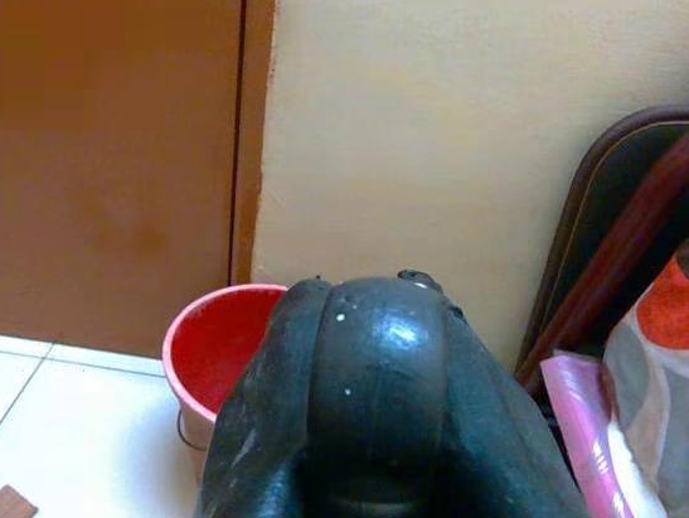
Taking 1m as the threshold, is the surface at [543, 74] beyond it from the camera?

No.

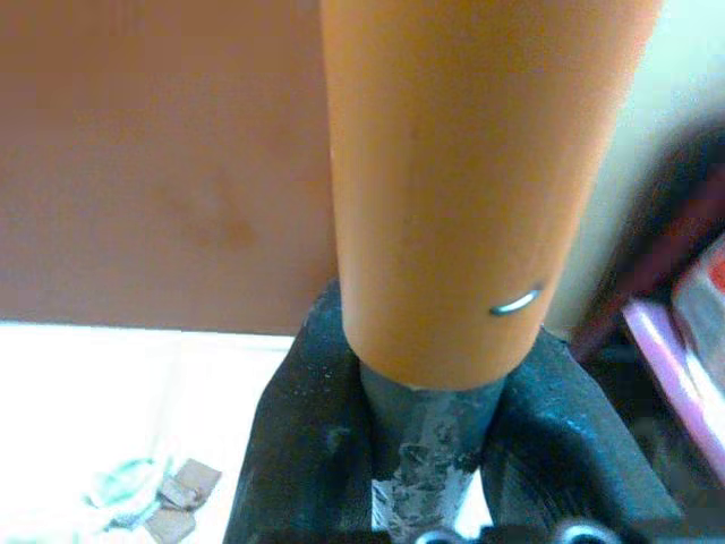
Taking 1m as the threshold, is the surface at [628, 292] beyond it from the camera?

No.

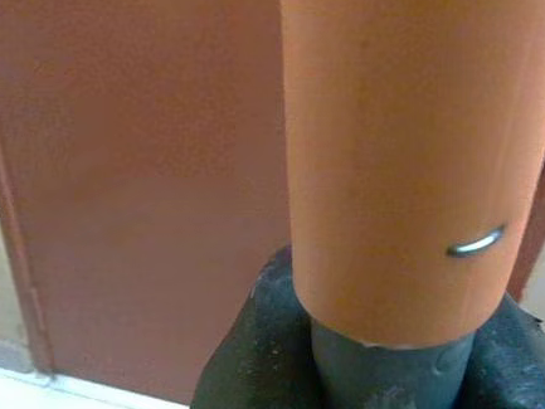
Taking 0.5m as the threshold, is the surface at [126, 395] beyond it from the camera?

Yes.

